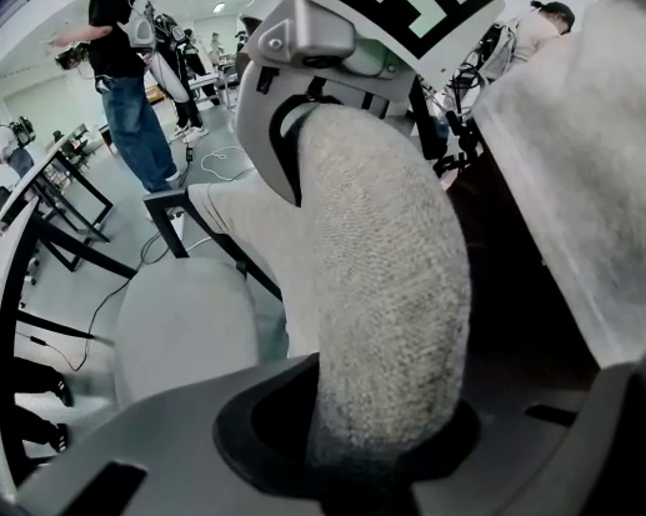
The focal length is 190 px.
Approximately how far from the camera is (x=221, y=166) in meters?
1.44

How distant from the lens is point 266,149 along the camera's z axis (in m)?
0.12

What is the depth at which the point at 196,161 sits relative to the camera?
1504mm

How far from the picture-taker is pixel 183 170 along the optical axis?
56.65 inches
